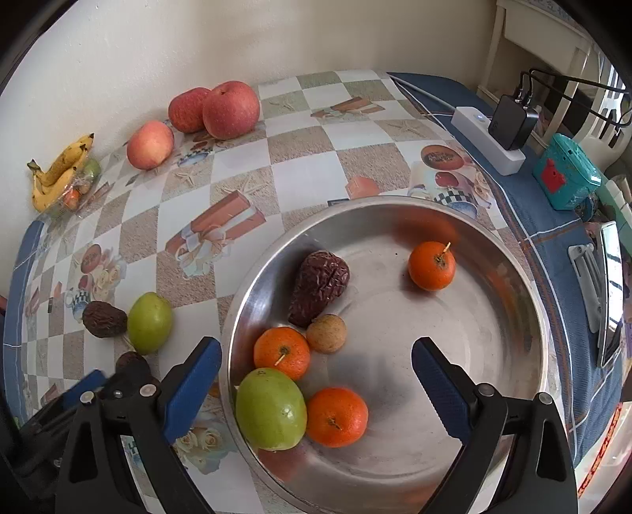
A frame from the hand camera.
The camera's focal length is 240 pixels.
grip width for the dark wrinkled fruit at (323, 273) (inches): 1
